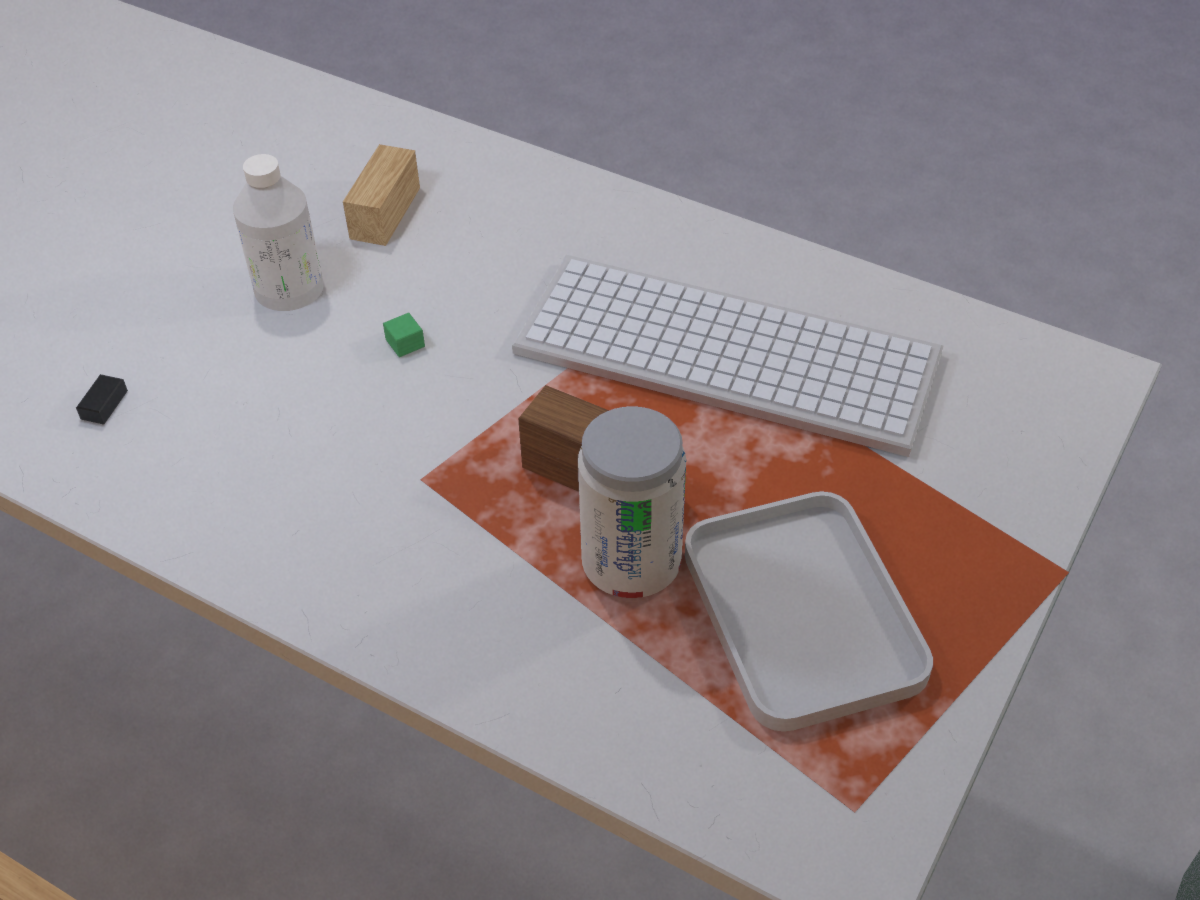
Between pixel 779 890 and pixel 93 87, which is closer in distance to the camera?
pixel 779 890

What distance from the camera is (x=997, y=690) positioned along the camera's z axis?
105.5 centimetres

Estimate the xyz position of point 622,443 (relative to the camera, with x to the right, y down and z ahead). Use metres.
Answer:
(0.016, -0.005, 1.029)

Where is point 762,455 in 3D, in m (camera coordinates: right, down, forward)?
(0.136, 0.005, 1.208)

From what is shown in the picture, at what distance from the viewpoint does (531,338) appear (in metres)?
1.28

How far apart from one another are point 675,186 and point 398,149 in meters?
1.33

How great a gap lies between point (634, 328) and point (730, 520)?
0.23 meters

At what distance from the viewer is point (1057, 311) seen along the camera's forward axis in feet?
8.05

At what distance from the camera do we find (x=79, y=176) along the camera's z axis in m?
1.47

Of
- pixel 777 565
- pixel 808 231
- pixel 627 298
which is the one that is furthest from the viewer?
pixel 808 231

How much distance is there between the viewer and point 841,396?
122.9 cm

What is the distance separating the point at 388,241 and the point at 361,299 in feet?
0.28

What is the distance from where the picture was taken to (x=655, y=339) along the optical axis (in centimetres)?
128.1

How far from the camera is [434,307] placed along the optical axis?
4.377 feet

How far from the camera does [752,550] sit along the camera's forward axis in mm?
1138

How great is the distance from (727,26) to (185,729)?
6.142 ft

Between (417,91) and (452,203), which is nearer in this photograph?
(452,203)
